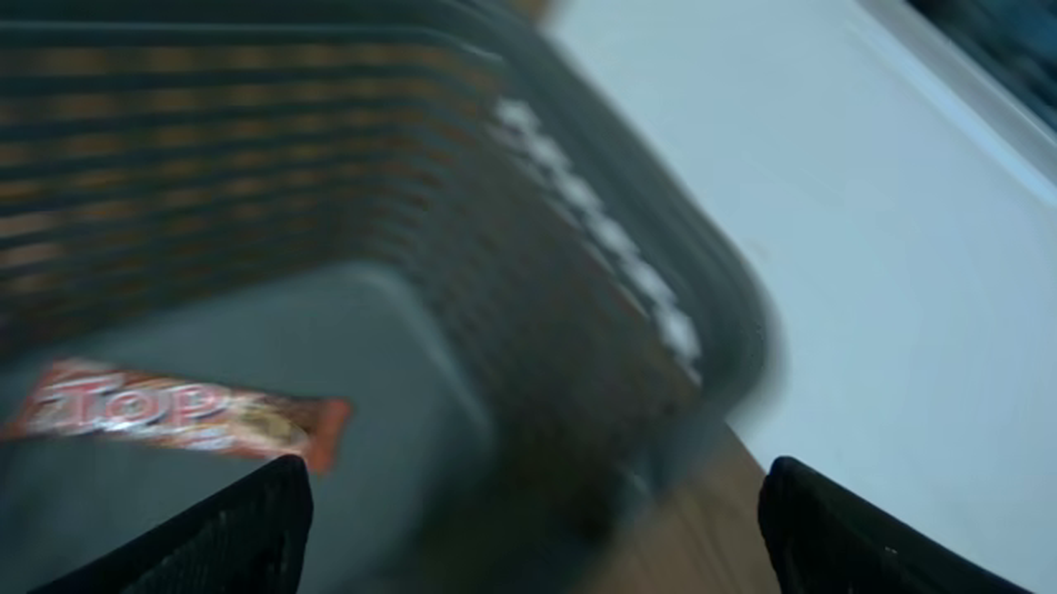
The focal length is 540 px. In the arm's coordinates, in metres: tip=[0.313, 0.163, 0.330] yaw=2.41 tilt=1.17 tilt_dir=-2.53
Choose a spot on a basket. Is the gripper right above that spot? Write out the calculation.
Basket: at (339, 207)
Spot straight below the gripper: below the image
Offset right in the image ≈ -0.045 m
Offset up in the image ≈ 0.264 m
Image right, in the arm's axes = (cos(yaw), sin(yaw)) = (cos(2.41), sin(2.41)) = (-0.744, 0.668)
Image up, in the arm's axes = (-sin(yaw), cos(yaw)) = (-0.668, -0.744)
Move = offset right * image right + offset up * image up = -0.045 * (-0.744, 0.668) + 0.264 * (-0.668, -0.744) = (-0.143, -0.226) m
Target = tip + move = (0.313, 0.163) + (-0.143, -0.226) = (0.170, -0.063) m
Distance to move = sqrt((-0.143)^2 + (-0.226)^2) = 0.267 m
Lined up (within 0.02 m)? 0.267 >= 0.02, so no
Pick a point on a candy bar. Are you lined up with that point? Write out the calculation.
Candy bar: at (93, 396)
Spot straight below the gripper: below the image
Offset right in the image ≈ -0.145 m
Offset up in the image ≈ 0.117 m
Image right, in the arm's axes = (cos(yaw), sin(yaw)) = (cos(2.41), sin(2.41)) = (-0.744, 0.668)
Image up, in the arm's axes = (-sin(yaw), cos(yaw)) = (-0.668, -0.744)
Move = offset right * image right + offset up * image up = -0.145 * (-0.744, 0.668) + 0.117 * (-0.668, -0.744) = (0.030, -0.184) m
Target = tip + move = (0.313, 0.163) + (0.030, -0.184) = (0.343, -0.021) m
Distance to move = sqrt(0.030^2 + (-0.184)^2) = 0.186 m
Lined up (within 0.02 m)? 0.186 >= 0.02, so no
